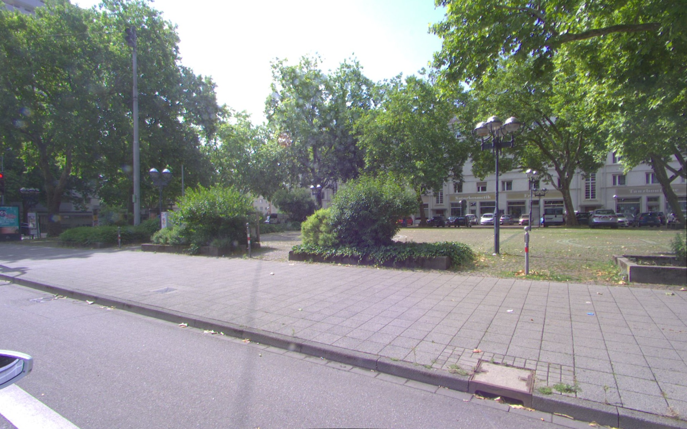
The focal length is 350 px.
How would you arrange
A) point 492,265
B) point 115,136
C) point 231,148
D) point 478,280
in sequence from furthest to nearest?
1. point 231,148
2. point 115,136
3. point 492,265
4. point 478,280

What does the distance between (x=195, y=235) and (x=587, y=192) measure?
181 ft

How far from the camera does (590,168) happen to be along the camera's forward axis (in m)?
40.6

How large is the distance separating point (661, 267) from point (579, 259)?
3.04 m

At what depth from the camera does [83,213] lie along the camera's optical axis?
75134 mm

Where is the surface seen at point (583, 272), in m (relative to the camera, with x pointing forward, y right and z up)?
(7.60, 5.18, -1.07)

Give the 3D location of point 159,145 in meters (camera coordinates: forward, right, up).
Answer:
(31.30, -16.48, 6.47)

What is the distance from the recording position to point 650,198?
50638mm

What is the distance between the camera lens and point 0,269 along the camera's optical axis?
10.4 metres

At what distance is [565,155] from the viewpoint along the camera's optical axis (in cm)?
4049

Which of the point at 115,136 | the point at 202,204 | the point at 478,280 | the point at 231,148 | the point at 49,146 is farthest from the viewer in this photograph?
the point at 231,148

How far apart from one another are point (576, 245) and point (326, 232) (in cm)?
950

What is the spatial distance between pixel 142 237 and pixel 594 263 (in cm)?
1943

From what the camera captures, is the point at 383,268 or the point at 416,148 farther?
the point at 416,148

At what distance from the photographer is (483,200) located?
5747 centimetres

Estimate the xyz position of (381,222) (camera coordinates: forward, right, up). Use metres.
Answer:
(9.29, 0.99, -0.04)

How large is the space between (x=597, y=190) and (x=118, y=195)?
3221 inches

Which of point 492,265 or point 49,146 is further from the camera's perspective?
point 49,146

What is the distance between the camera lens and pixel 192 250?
1302 centimetres

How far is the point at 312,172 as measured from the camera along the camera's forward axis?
5188 cm

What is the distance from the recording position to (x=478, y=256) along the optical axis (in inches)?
378

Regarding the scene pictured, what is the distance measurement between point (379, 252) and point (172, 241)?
8867 millimetres

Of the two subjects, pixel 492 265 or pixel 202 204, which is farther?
pixel 202 204
